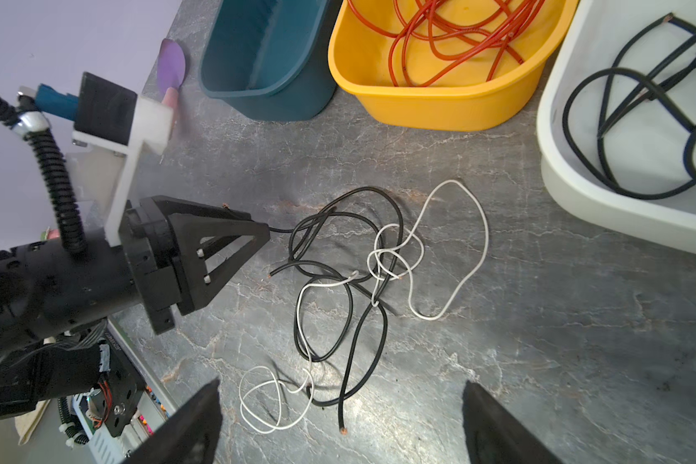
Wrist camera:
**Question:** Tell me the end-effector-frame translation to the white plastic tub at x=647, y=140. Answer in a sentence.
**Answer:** In gripper coordinates, the offset from the fingertips to the white plastic tub is 7.7 inches right, 2.4 inches up and 4.7 inches forward.

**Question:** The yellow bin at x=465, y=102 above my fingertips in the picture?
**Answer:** Yes.

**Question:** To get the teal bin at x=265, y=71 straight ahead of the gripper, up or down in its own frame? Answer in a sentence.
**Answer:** For pointing at the teal bin at x=265, y=71, the required vertical shift in the gripper's own frame is up.

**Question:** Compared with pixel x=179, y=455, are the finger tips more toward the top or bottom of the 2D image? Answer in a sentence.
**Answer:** The finger tips are nearer the top of the 2D image than pixel x=179, y=455.

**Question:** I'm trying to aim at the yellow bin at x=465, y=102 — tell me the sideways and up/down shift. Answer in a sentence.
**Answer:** In the wrist camera view, aligning the jaws with the yellow bin at x=465, y=102 takes a move of 3.3 inches right and 3.2 inches up.

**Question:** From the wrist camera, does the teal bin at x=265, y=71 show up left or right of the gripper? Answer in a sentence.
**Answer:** The side of the gripper that the teal bin at x=265, y=71 is on is the left.

